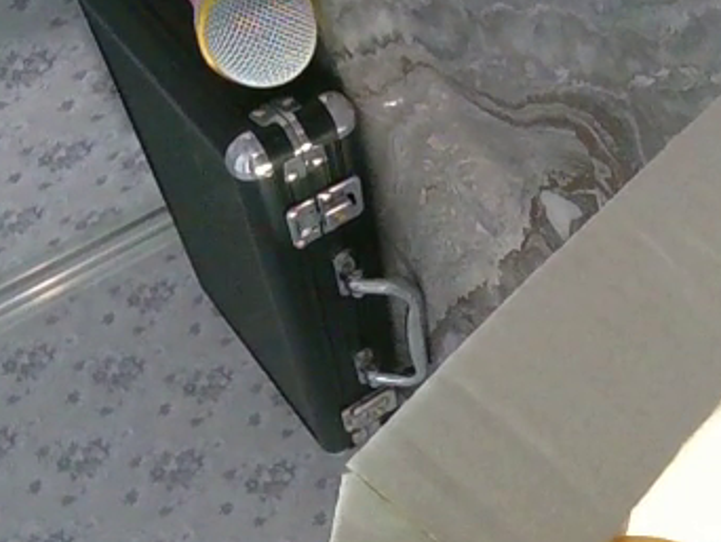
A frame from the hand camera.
Query: Distance of point 3,45 from the lens, in inches? No need to be exact.
Result: Somewhere near 25 inches.
Query: Checking: how far is point 572,93 from my camera right now, in inches? No need to be exact.
Result: The depth is 9 inches.
Query: Check whether the distance from the camera to point 289,416 exceeds 20 inches. Answer yes or no.
Result: yes
Query: I need to know which is nearer the camera, point 504,287 or point 64,216.
Result: Point 504,287, by the look of it.
Query: Find the depth of point 47,351. Report lengths in inches. No need to be exact.
Result: Roughly 34 inches.
